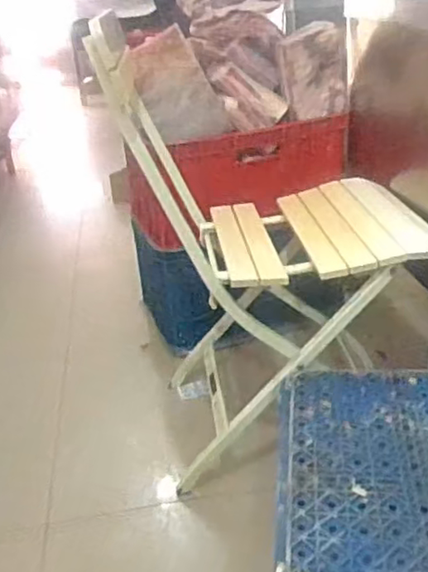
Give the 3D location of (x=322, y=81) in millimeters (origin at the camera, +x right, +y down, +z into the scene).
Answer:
(254, -479, 1439)

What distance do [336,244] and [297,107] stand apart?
0.495m

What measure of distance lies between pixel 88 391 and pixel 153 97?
0.819 m

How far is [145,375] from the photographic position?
177.9 centimetres

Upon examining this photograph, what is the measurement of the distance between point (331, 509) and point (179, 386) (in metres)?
0.773

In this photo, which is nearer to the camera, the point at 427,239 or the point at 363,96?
the point at 427,239

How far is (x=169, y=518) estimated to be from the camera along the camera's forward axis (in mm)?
1153

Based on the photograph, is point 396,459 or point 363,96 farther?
point 363,96

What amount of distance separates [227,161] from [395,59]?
46.2 centimetres

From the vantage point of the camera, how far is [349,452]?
0.841 m

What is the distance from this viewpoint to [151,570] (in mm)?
1064

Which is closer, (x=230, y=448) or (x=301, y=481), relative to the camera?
(x=301, y=481)

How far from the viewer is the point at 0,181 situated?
273.0cm

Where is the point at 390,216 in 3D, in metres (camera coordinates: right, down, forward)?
(0.326, -0.129, 1.150)

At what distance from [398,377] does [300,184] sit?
26.35 inches

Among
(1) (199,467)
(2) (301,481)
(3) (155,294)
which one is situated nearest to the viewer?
(2) (301,481)

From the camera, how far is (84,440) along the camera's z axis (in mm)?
1443

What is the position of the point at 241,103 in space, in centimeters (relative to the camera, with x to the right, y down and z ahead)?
(6.2, -41.5, 139.8)

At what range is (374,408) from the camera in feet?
3.004

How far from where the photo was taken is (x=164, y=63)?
1.267 m

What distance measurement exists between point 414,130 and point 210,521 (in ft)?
3.183

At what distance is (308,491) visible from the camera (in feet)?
2.587

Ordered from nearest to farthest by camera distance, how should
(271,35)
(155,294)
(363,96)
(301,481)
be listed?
(301,481), (271,35), (363,96), (155,294)
